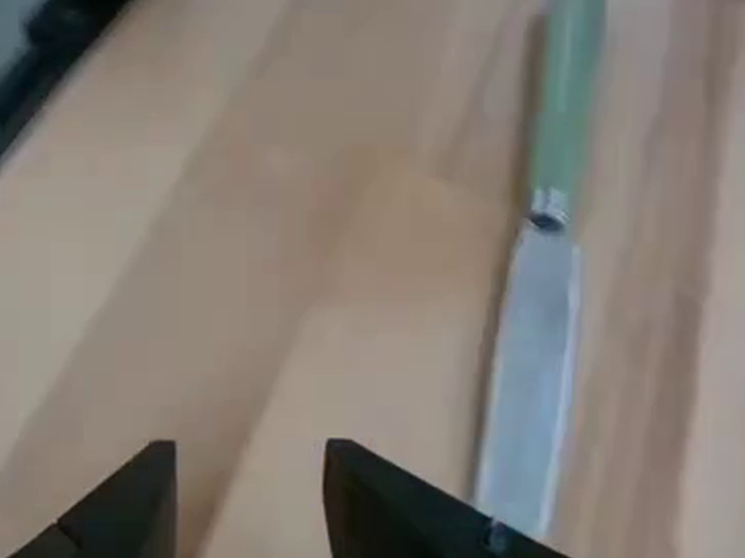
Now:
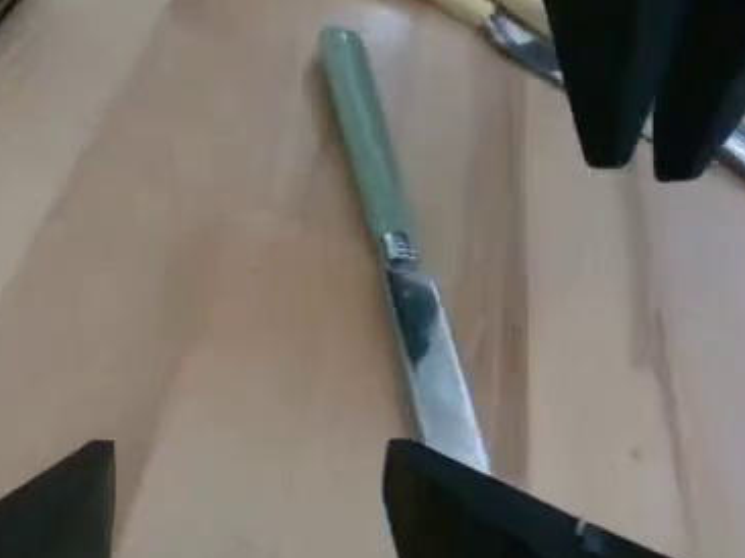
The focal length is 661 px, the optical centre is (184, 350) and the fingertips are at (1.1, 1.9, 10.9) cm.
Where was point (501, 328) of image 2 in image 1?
[671, 302]
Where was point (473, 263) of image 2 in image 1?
[642, 229]
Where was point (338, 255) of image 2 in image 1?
[484, 218]
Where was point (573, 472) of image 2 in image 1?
[743, 469]
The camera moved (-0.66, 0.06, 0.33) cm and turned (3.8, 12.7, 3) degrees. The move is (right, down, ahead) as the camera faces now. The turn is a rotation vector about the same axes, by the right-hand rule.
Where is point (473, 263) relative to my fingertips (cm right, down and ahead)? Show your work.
In image 1: (642, 229)
Lens distortion: small, but the shift is too small to rely on once the turn is undone
Depth ≈ 19.9 cm
Right of the camera = (x - centre x) · depth / focal length = (473 - 184) · 19.9 / 661 = 8.7 cm
Down from the camera = (y - centre y) · depth / focal length = (263 - 350) · 19.9 / 661 = -2.6 cm
From the fingertips = (right, down, depth) - fingertips = (8.7, -2.6, 19.9) - (1.1, 1.9, 10.9) = (7.6, -4.5, 9.0) cm
Between the fingers? no
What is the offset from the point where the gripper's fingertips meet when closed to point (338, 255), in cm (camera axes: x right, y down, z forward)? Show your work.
In image 1: (484, 218)
Lens distortion: small
Without the rotation = (484, 218) rotated by (-3.8, -12.7, -3) degrees = (313, 260)
Shift in x = 313 - 338 = -25 px
Pixels from centre = 313 - 184 = 129 px
Depth = (focal length · move right - pixels from centre · move ahead) / shift = (661 · (-0.66) - 129 · 0.33) / (-25) = (-436.26 - 42.57) / (-25) = -478.83 / (-25) = 19.2 cm
Right of the camera = (x - centre x) · depth / focal length = (338 - 184) · 19.2 / 661 = 4.5 cm
Down from the camera = (y - centre y) · depth / focal length = (255 - 350) · 19.2 / 661 = -2.8 cm
From the fingertips = (right, down, depth) - fingertips = (4.5, -2.8, 19.2) - (1.1, 1.9, 10.9) = (3.4, -4.7, 8.3) cm
Between the fingers? no
